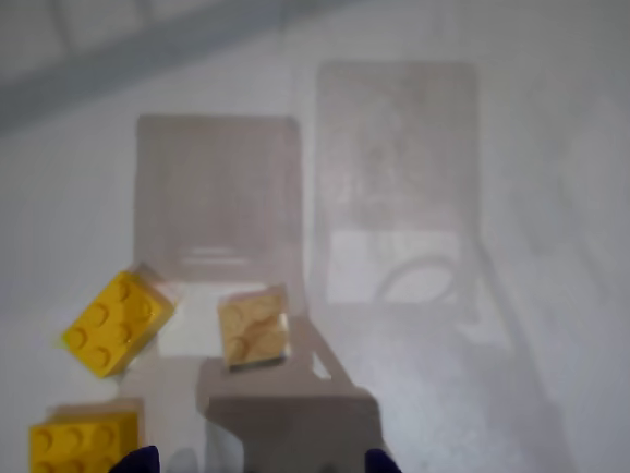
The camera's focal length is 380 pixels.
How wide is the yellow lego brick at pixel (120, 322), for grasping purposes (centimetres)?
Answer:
1.8 cm.
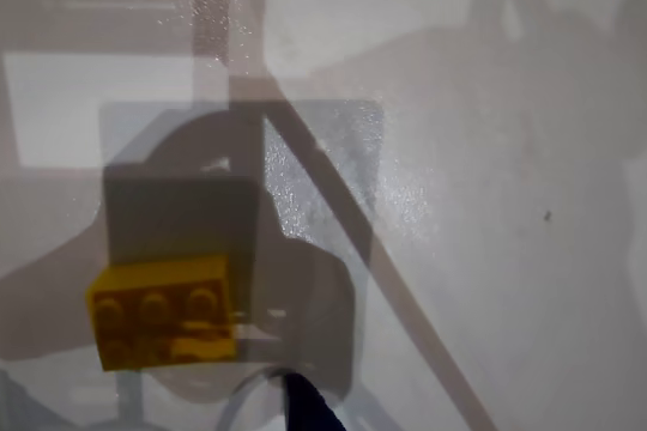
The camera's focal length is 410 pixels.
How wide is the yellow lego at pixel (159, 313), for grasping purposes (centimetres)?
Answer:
2.8 cm.
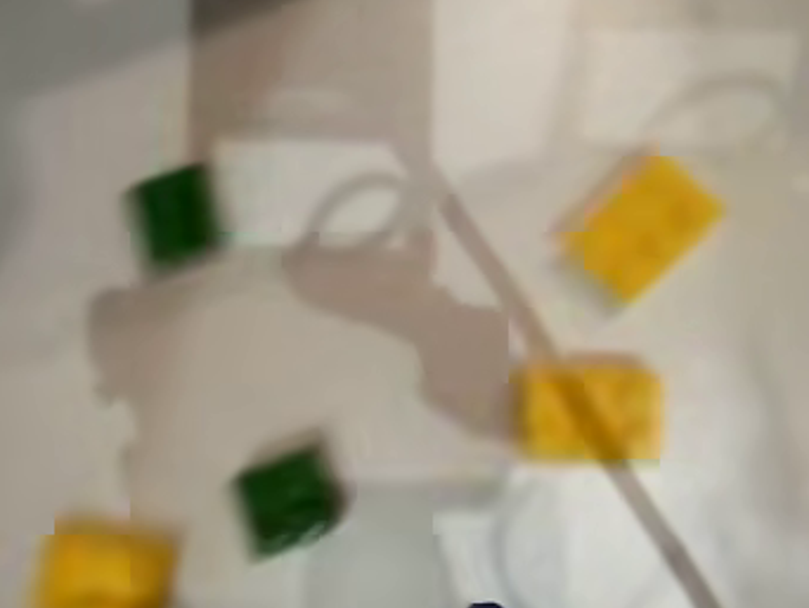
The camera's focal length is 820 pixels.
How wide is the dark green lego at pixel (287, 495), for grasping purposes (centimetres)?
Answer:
2.1 cm.
